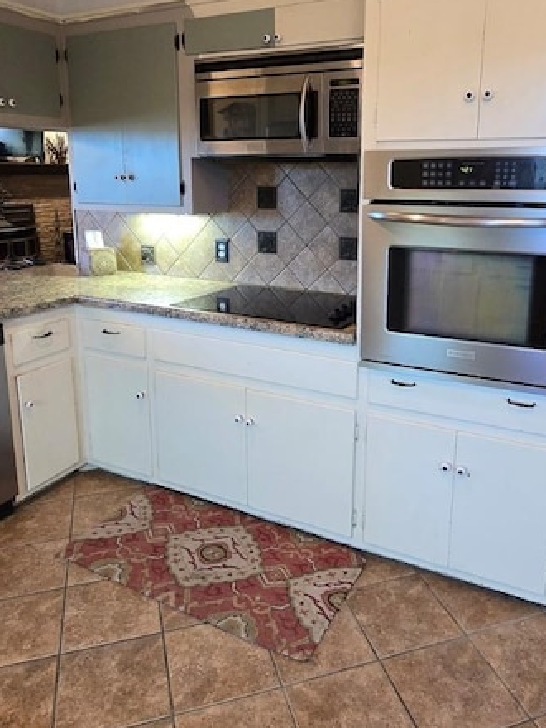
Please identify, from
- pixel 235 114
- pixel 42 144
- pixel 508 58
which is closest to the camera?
pixel 508 58

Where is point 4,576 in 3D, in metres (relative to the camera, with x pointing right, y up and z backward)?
(-1.03, -0.80, -2.35)

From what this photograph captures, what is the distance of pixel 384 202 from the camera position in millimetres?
1898

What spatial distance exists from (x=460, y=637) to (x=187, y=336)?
1.50 metres

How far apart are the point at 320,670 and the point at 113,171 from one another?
2.34m

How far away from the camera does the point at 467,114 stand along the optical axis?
1.70 m

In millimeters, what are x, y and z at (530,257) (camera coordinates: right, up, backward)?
(802, 342, -1733)

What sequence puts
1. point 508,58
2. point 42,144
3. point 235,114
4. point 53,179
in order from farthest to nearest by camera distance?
point 53,179 > point 42,144 > point 235,114 > point 508,58

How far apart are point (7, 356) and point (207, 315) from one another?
0.91 meters

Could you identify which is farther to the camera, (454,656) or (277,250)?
(277,250)

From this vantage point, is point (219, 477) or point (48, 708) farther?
point (219, 477)

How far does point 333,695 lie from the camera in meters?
1.83

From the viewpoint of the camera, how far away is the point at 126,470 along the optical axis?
9.58ft

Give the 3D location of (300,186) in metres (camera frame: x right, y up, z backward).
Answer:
(0.13, 0.87, -2.66)

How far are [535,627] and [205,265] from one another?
212 cm

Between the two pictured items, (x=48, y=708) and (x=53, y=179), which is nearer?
(x=48, y=708)

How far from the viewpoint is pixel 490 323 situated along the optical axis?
6.10 ft

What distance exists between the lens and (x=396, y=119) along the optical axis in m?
1.81

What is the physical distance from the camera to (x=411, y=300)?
1961 millimetres

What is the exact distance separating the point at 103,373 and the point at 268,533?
1.08 meters

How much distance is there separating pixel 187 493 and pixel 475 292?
1642mm

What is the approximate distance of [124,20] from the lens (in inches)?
102

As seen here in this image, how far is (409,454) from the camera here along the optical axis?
2146mm
